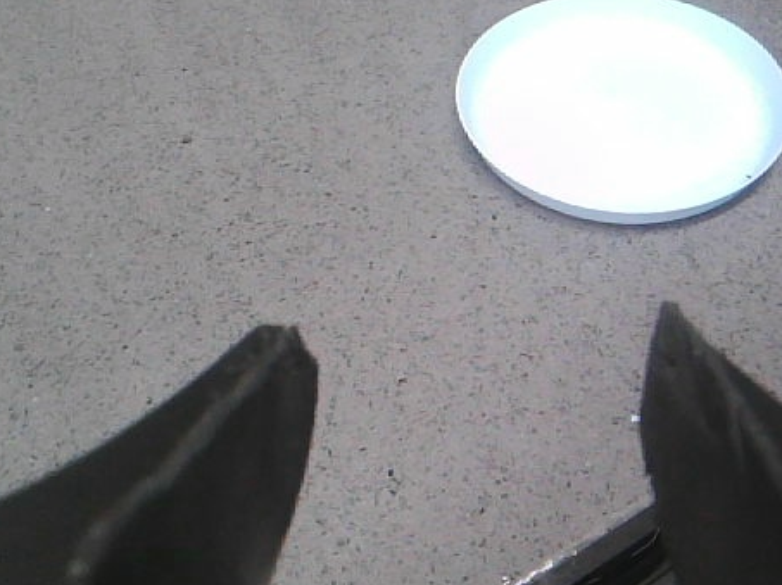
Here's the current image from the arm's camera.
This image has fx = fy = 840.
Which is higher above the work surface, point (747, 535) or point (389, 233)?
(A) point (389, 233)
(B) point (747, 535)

(B)

